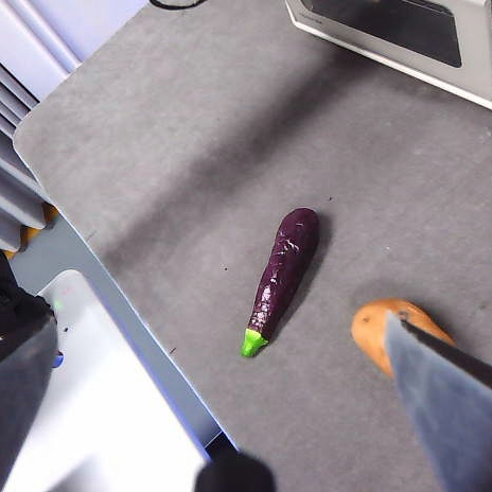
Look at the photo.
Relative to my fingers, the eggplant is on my right.
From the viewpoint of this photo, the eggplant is 0.489 metres away.
